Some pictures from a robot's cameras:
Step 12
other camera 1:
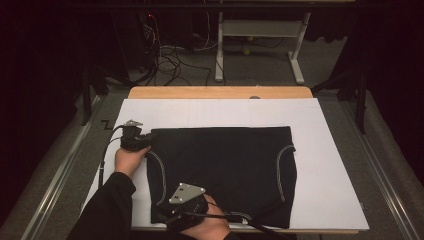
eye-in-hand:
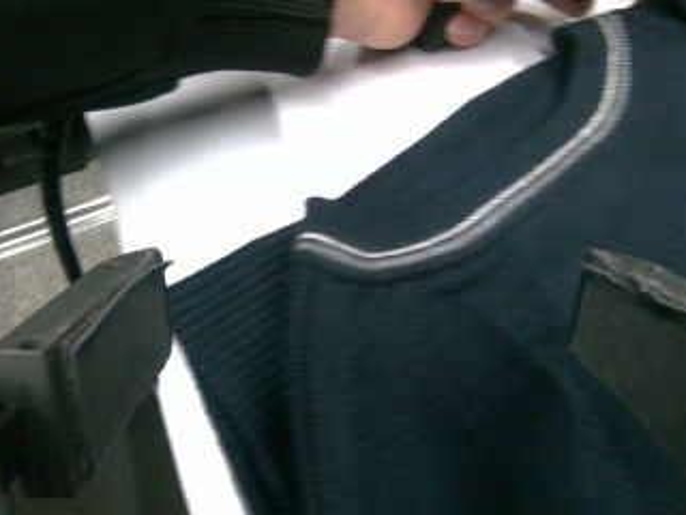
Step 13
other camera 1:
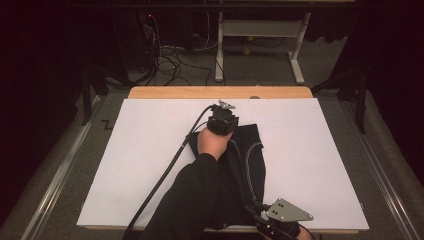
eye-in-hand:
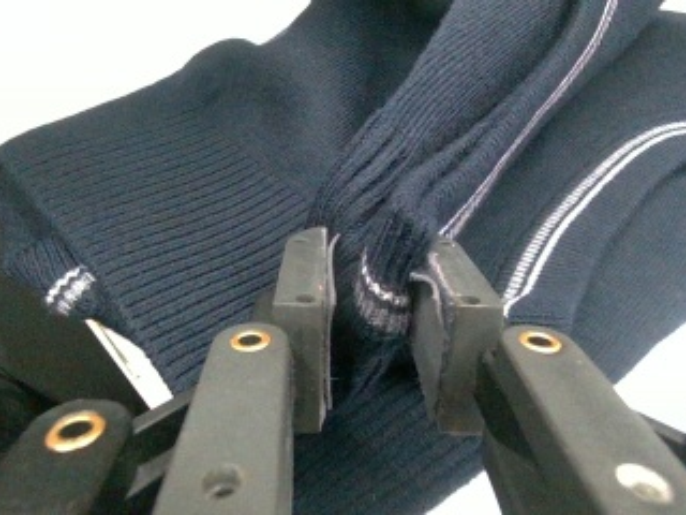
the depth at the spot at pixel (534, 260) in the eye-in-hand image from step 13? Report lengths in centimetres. Somewhere near 16.5 cm.
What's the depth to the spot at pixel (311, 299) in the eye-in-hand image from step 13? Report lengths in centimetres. Looks like 8.1 cm.
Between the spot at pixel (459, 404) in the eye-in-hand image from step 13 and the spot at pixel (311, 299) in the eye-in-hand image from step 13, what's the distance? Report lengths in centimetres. Around 3.2 cm.
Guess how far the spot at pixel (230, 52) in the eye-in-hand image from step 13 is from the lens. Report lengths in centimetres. About 21.9 cm.
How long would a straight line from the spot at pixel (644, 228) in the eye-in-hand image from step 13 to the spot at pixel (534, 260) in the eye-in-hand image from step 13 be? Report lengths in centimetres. Approximately 5.7 cm.
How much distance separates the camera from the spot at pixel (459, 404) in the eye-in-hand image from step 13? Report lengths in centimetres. About 8.3 cm from the camera.
